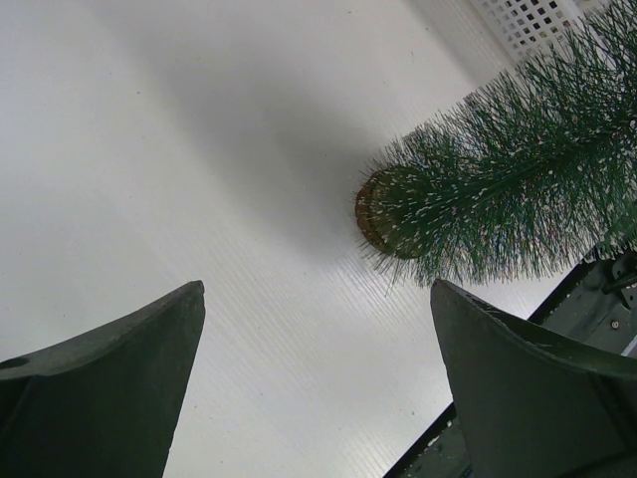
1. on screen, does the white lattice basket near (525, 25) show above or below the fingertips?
The white lattice basket near (525, 25) appears above the fingertips in the frame.
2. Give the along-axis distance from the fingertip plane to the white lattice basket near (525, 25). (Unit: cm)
About 32.3 centimetres.
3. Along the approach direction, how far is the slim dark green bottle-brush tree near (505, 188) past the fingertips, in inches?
About 3.0 inches along the axis.
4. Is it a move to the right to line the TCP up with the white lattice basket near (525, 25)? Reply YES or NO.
YES.
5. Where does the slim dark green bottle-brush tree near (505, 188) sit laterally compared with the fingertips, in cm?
10.3 centimetres right, roughly.
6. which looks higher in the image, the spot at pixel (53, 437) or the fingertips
The fingertips are higher in the image.
